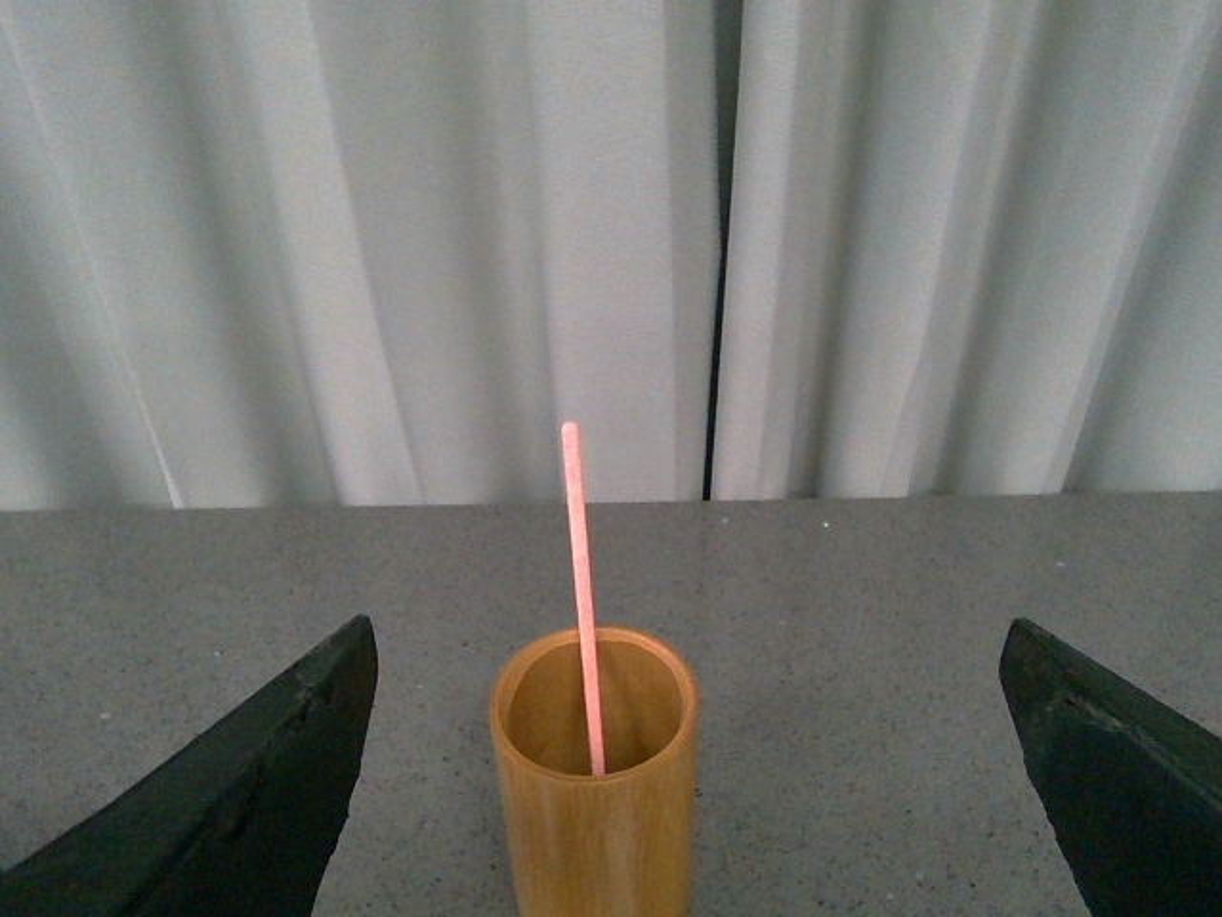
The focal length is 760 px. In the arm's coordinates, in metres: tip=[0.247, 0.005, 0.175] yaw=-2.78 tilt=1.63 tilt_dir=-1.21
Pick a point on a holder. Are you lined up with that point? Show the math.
Holder: at (594, 784)
Going straight down, the gripper lands: below the picture
Gap right in the picture ≈ -0.019 m
Gap up in the picture ≈ 0.103 m
Picture right, in the arm's axes = (cos(yaw), sin(yaw)) = (cos(-2.78), sin(-2.78)) = (-0.935, -0.354)
Picture up, in the arm's axes = (-sin(yaw), cos(yaw)) = (0.354, -0.935)
Move = gap right × picture right + gap up × picture up = -0.019 × (-0.935, -0.354) + 0.103 × (0.354, -0.935) = (0.054, -0.090) m
Target = tip + move = (0.247, 0.005) + (0.054, -0.090) = (0.301, -0.085) m
Distance to move = √(0.054² + (-0.090)²) = 0.105 m
Lined up (within 0.02 m)? 0.105 ≥ 0.02, so no
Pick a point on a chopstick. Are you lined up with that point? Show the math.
Chopstick: at (583, 595)
Going straight down, the gripper lands: below the picture
Gap right in the picture ≈ -0.024 m
Gap up in the picture ≈ 0.176 m
Picture right, in the arm's axes = (cos(yaw), sin(yaw)) = (cos(-2.78), sin(-2.78)) = (-0.935, -0.354)
Picture up, in the arm's axes = (-sin(yaw), cos(yaw)) = (0.354, -0.935)
Move = gap right × picture right + gap up × picture up = -0.024 × (-0.935, -0.354) + 0.176 × (0.354, -0.935) = (0.085, -0.156) m
Target = tip + move = (0.247, 0.005) + (0.085, -0.156) = (0.332, -0.151) m
Distance to move = √(0.085² + (-0.156)²) = 0.178 m
Lined up (within 0.02 m)? 0.178 ≥ 0.02, so no
